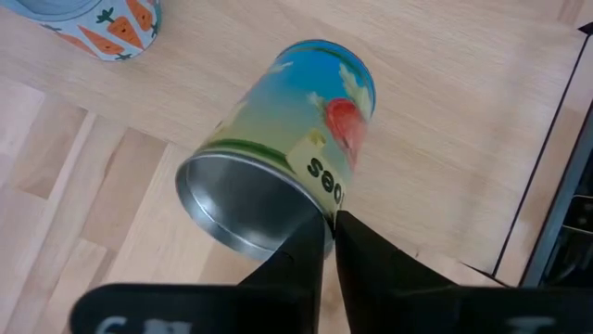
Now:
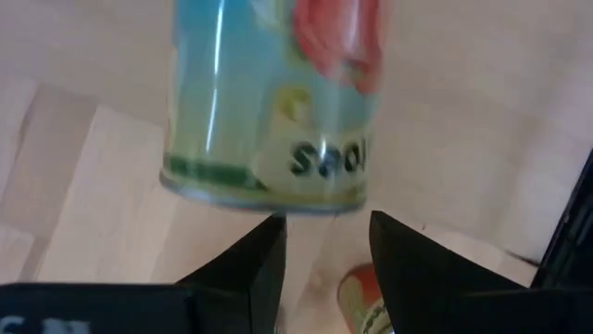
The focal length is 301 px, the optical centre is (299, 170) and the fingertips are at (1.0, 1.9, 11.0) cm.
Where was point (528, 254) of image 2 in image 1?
[480, 267]
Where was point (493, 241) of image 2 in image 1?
[454, 256]
